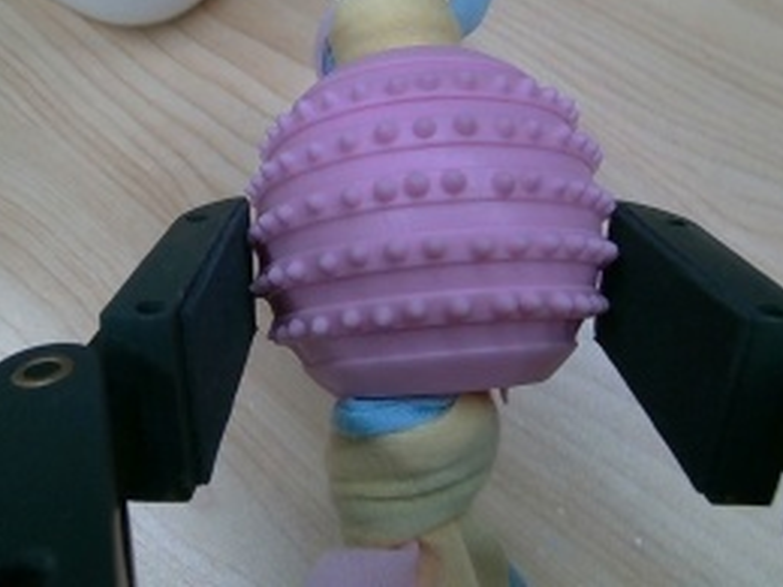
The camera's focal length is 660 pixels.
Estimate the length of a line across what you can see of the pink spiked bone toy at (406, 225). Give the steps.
Actual span: about 4.9 cm
Edges: (254, 225), (603, 225)
Span in the image = 603 - 254 = 349 px
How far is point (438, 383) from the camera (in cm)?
8.6
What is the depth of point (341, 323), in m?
0.084
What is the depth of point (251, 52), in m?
0.217
